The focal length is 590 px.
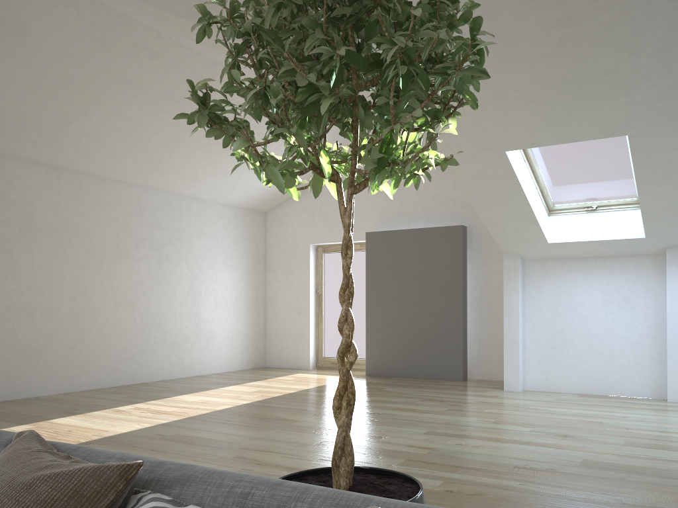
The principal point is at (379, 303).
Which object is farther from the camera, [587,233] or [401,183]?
[401,183]

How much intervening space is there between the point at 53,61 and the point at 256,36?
5.22m

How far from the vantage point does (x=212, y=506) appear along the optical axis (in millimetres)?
1129

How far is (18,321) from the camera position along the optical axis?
6.75m

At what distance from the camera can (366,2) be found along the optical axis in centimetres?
127

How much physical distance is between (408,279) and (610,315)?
301 cm

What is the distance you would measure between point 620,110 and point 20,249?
21.2 ft

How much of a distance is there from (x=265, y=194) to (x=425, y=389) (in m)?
4.52

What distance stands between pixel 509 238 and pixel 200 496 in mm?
6247

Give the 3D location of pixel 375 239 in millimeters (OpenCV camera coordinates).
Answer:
(-61, -978, 9120)

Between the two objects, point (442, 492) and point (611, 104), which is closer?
point (442, 492)

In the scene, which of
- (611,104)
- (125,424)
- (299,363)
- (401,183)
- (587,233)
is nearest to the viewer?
(611,104)

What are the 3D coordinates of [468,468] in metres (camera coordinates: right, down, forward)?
(0.57, 1.06, 3.77)

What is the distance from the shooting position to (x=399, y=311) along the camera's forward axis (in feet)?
29.2

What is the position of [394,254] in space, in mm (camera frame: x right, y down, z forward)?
(223, -738, 8959)

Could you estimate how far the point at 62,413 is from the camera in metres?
5.79

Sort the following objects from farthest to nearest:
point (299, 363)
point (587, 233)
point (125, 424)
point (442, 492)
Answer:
point (299, 363) → point (587, 233) → point (125, 424) → point (442, 492)

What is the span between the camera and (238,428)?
16.5 feet

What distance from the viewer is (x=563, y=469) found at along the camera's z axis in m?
3.73

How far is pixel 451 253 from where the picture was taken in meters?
8.51

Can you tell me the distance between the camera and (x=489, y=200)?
6.27 meters

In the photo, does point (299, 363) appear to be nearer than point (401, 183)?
No

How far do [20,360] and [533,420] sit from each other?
5.72m
